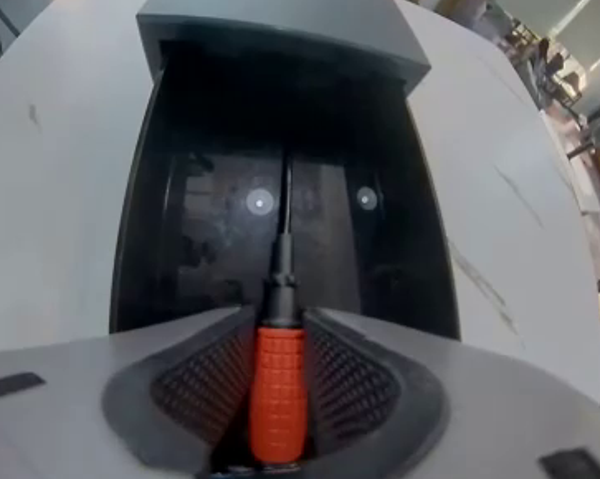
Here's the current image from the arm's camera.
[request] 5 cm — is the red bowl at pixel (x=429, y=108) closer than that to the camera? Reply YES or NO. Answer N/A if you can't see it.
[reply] N/A
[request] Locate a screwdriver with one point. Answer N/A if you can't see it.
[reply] (x=278, y=377)
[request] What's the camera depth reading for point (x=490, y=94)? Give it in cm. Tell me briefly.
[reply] The picture puts point (x=490, y=94) at a depth of 24.8 cm.
